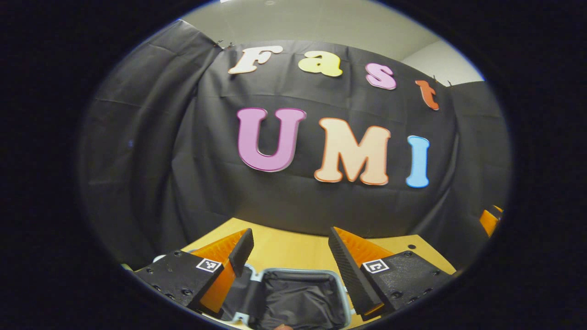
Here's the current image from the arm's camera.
(1) Is the camera more than 200 mm away from the wooden table near (289, 247)?
Solution: yes
(2) I want to know how far the point at (389, 151) is from the camera.
Solution: 555 mm
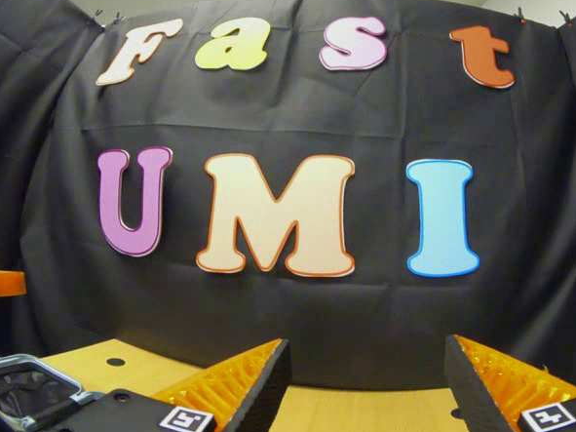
(3) Is the camera more than 300 mm away from the point at (515, 259)?
Solution: yes
(4) I want to know how far the point at (372, 137) is from the camera.
Solution: 753 mm
